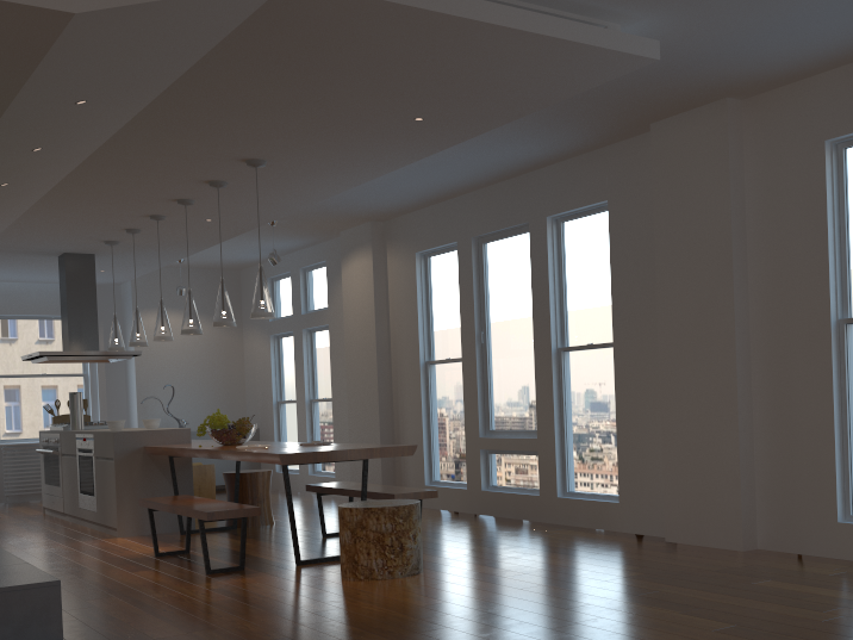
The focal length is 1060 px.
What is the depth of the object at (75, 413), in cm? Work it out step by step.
Endpoints: (76, 391), (76, 430)
True size ≈ 36.5 cm
Apparent size = 430 - 391 = 39 px
Depth = focal length · true size / apparent size = 1060 · 36.5 / 39 = 992.1 cm
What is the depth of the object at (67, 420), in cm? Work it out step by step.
Endpoints: (51, 420), (90, 421)
True size ≈ 40.1 cm
Apparent size = √((90 - 51)² + (421 - 420)²) = 39 px
Depth = focal length · true size / apparent size = 1060 · 40.1 / 39 = 1089.9 cm
